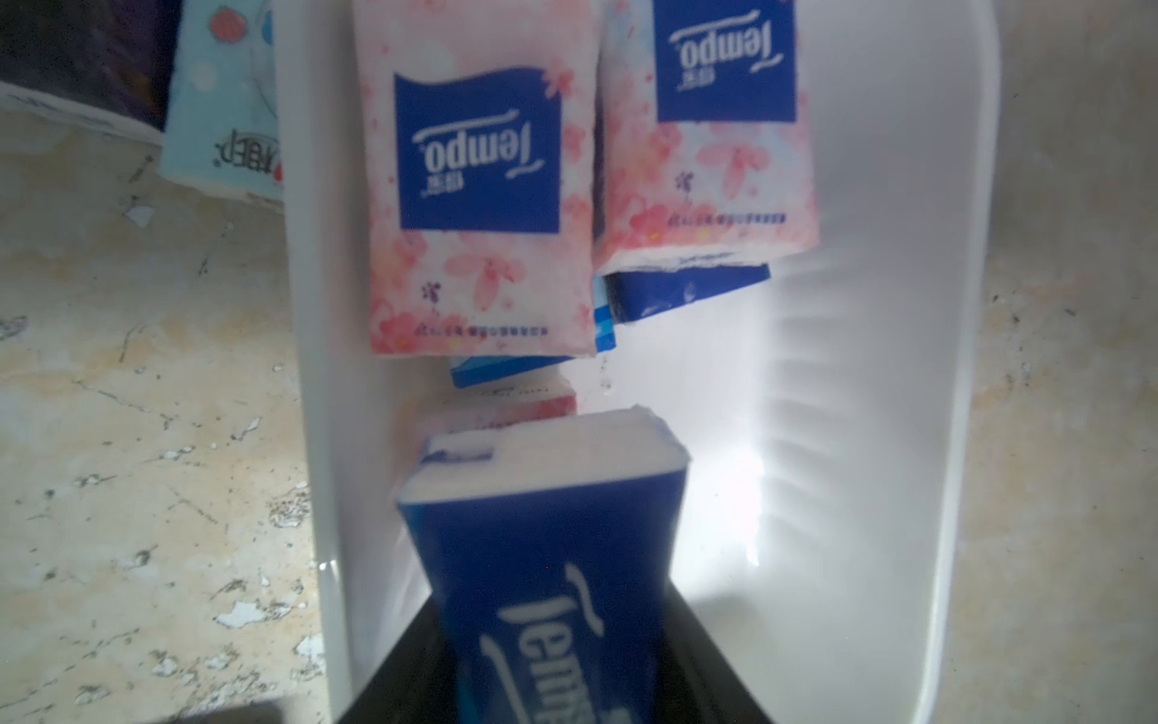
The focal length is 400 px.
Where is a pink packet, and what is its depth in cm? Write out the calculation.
Pixel: (476, 73)
Opposite edges: (368, 177), (591, 177)
Size in the image = 591 - 368 = 223 px
True size ≈ 4.5 cm
Distance from the camera = focal length × true size / size in the image = 400 × 4.5 / 223 = 8.1 cm
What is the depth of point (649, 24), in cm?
8.7
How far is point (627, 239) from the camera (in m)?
0.092
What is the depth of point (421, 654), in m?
0.068
